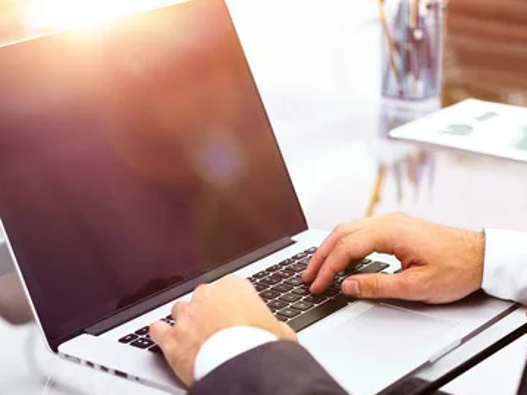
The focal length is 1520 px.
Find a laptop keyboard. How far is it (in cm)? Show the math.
Pixel: (284, 295)
Edges: (119, 339), (386, 266)
Size in the image = sqrt((386 - 119)^2 + (339 - 266)^2) = 277 px
Physical size ≈ 22.8 cm
Depth = focal length * physical size / size in the image = 1520 * 22.8 / 277 = 125.1 cm
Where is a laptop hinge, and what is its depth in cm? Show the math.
Pixel: (185, 288)
Edges: (87, 332), (292, 240)
Size in the image = sqrt((292 - 87)^2 + (332 - 240)^2) = 225 px
Physical size ≈ 18.4 cm
Depth = focal length * physical size / size in the image = 1520 * 18.4 / 225 = 124.3 cm
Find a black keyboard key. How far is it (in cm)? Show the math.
Pixel: (317, 313)
Edges: (291, 326), (348, 300)
Size in the image = sqrt((348 - 291)^2 + (326 - 300)^2) = 63 px
Physical size ≈ 5.1 cm
Depth = focal length * physical size / size in the image = 1520 * 5.1 / 63 = 123.0 cm
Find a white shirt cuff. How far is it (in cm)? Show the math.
Pixel: (228, 347)
Edges: (194, 364), (263, 329)
Size in the image = sqrt((263 - 194)^2 + (364 - 329)^2) = 77 px
Physical size ≈ 5.5 cm
Depth = focal length * physical size / size in the image = 1520 * 5.5 / 77 = 108.6 cm
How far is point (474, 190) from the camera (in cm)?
152.6
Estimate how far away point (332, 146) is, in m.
1.688
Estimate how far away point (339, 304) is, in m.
1.239
